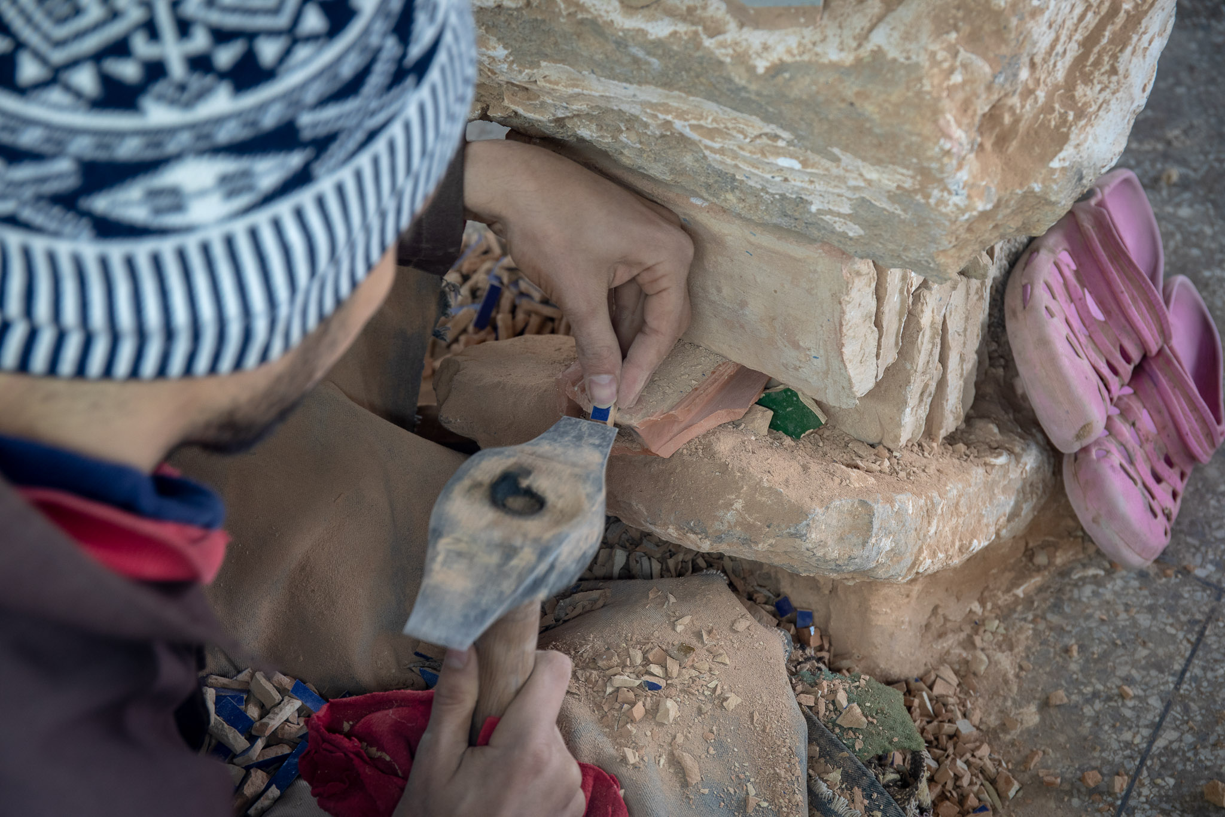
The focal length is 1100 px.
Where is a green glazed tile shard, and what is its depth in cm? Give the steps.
Pixel: (792, 412)
Edges: (762, 394), (819, 428)
Size in the image = √((819 − 762)² + (428 − 394)²) = 66 px
Real size ≈ 4.2 cm
Depth = focal length × real size / size in the image = 1100 × 4.2 / 66 = 70.0 cm
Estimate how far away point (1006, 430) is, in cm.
75.8
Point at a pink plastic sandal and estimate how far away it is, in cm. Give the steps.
Pixel: (1088, 309)
Edges: (1056, 446), (1120, 169)
Size in the image = √((1120 − 1056)² + (446 − 169)²) = 284 px
Real size ≈ 19.7 cm
Depth = focal length × real size / size in the image = 1100 × 19.7 / 284 = 76.3 cm
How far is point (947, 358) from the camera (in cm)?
70.0
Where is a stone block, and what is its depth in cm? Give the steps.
Pixel: (782, 479)
Edges: (444, 410), (1017, 528)
Size in the image = √((1017 − 444)² + (528 − 410)²) = 585 px
Real size ≈ 36.8 cm
Depth = focal length × real size / size in the image = 1100 × 36.8 / 585 = 69.2 cm
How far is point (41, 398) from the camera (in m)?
0.38
